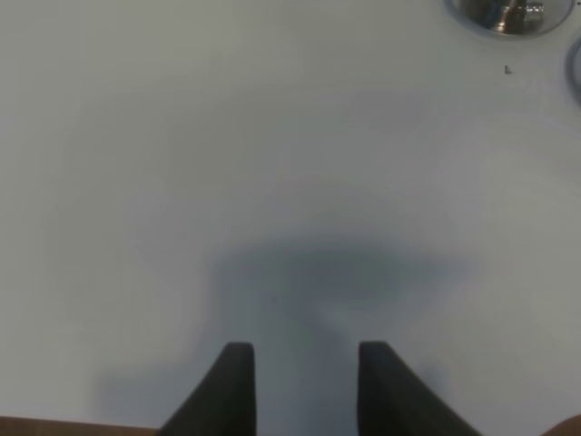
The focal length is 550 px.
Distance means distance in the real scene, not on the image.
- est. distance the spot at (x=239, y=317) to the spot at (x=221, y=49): 216 mm
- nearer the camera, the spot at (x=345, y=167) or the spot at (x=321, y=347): the spot at (x=321, y=347)
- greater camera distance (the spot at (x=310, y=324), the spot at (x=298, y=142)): the spot at (x=298, y=142)
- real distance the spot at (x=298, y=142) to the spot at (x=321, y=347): 148 mm
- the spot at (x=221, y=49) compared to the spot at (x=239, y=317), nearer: the spot at (x=239, y=317)
